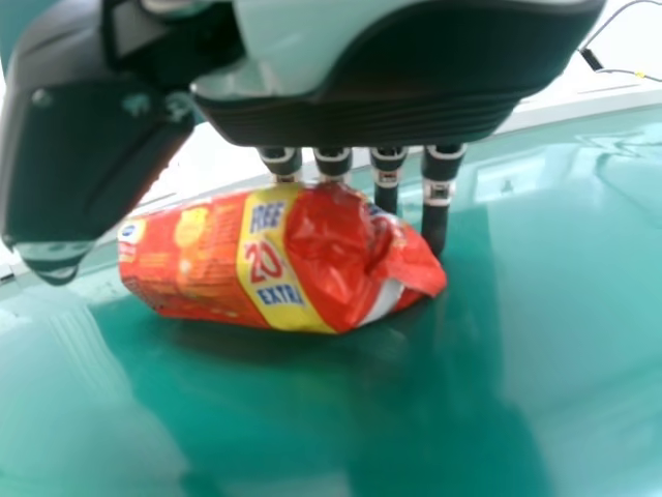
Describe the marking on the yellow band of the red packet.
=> "FREE 20 EXTRA" in bold lettering
farther from camera: point (x=182, y=300) or point (x=366, y=252)?
=> Point (x=182, y=300).
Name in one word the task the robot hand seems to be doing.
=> Grasping
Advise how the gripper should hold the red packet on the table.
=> Gently, without crushing it
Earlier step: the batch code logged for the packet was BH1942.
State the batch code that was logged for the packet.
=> The logged batch code was BH1942.
What's the depth of point (x=322, y=314) in this frame? I need it in cm.
=> 11.3cm.
